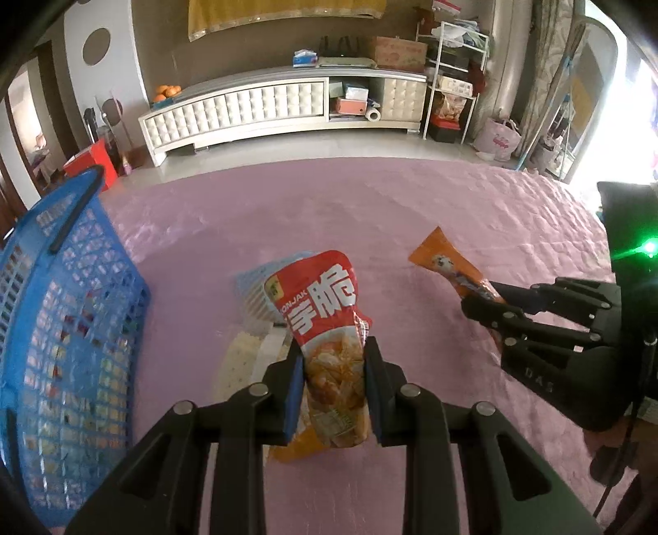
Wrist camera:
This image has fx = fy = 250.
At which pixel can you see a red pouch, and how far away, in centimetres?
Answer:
column 325, row 325, 10.8 centimeters
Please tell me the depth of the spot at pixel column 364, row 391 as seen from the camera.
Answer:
10.0 centimeters
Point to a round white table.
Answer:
no round white table in view
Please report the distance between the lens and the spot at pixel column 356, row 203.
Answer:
27.2 centimeters
